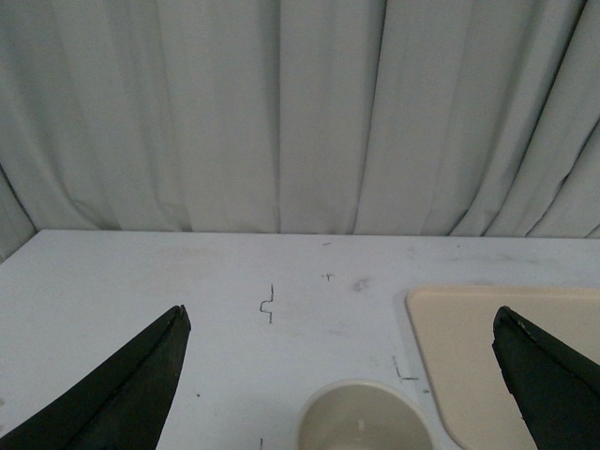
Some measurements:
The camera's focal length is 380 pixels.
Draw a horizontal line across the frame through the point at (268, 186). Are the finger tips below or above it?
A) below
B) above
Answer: A)
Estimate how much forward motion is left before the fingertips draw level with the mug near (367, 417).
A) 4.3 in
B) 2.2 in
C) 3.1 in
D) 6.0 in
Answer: A)
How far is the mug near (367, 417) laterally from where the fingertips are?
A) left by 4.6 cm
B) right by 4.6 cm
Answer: B)
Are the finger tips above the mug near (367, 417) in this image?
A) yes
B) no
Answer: A)
